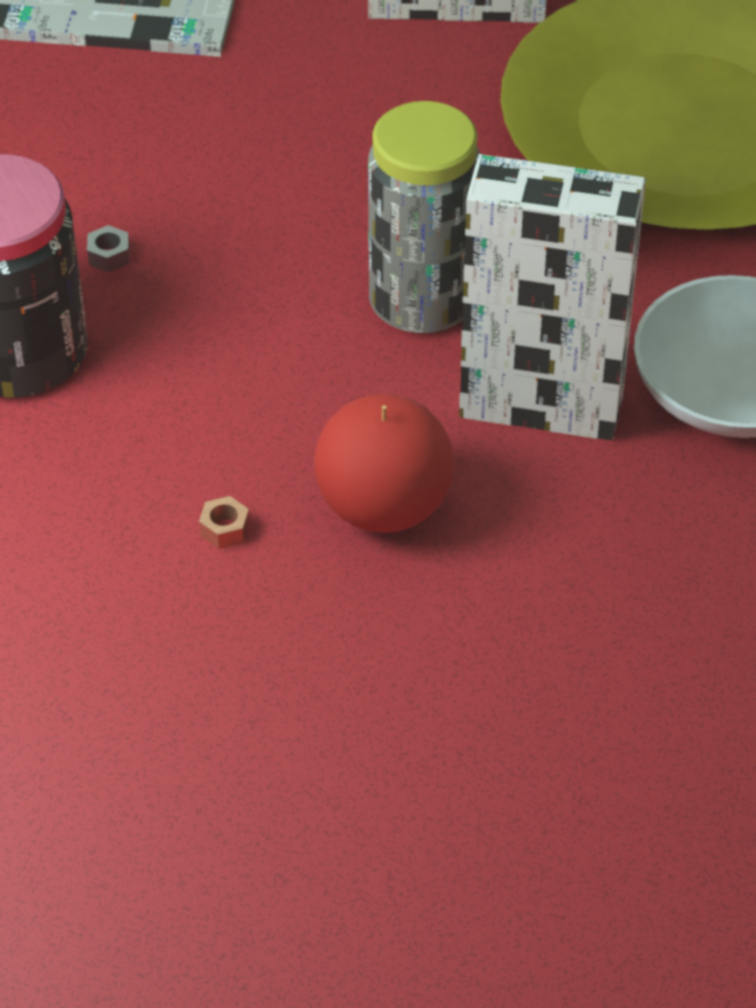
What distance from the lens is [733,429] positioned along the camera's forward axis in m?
1.519

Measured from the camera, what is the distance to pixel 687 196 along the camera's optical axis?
1.688 m

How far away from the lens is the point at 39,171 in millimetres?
1519

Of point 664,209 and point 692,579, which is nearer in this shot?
point 692,579

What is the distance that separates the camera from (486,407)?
5.098ft

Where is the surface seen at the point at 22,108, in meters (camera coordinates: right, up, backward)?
(-0.241, 0.267, -1.752)

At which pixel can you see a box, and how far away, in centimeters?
(548, 295), 147.4 centimeters

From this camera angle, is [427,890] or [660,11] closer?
[427,890]

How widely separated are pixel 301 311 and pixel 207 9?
0.974ft

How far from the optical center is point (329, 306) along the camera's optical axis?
1629 mm

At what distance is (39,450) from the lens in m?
1.549

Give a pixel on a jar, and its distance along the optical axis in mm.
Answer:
(419, 215), 1531 mm

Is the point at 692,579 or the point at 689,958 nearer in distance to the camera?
the point at 689,958

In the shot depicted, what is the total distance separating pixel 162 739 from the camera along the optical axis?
1411 millimetres

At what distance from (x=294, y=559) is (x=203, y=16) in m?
0.488

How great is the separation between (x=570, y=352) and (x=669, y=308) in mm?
115

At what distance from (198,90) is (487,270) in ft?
1.246

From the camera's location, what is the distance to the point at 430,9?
5.925 ft

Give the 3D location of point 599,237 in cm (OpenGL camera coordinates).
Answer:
(12.3, 14.7, -143.2)
